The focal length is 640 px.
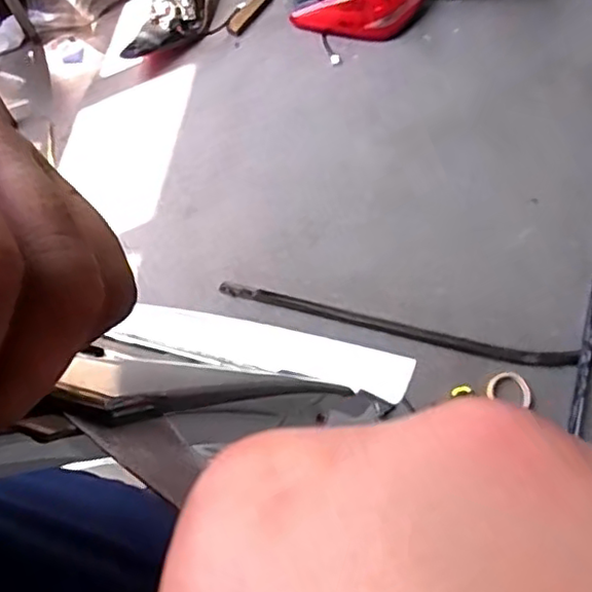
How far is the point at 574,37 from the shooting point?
190.8cm

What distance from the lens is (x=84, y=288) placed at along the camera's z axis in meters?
0.126

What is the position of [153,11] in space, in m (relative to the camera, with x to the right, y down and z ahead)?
(-0.392, -0.781, 1.729)

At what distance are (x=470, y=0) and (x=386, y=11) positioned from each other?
9.40 inches

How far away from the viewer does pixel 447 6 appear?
1795 millimetres

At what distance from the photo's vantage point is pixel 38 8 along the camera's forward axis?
1742mm

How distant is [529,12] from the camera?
1.801m

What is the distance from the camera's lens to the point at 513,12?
1.795m

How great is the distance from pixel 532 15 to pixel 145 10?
1.084m

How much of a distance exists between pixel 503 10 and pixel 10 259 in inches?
76.49

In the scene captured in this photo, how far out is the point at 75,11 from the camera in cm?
176.6

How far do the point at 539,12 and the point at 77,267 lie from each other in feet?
6.514

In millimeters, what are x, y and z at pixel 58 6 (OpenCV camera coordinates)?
(-672, -817, 1758)

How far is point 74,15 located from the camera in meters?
1.775

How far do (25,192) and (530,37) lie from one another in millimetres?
2034

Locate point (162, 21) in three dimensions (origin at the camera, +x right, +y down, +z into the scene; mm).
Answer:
(-373, -768, 1759)

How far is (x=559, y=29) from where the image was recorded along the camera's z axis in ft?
6.238
